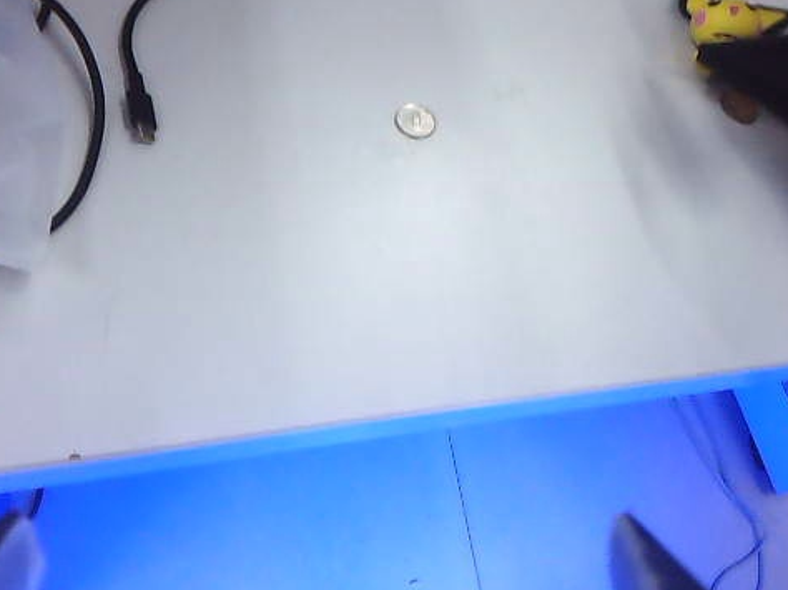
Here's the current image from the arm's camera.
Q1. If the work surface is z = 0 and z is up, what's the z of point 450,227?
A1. Around 0 mm.

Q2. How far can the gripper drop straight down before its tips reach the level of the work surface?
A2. Around 164 mm.

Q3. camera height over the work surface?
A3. Around 265 mm.

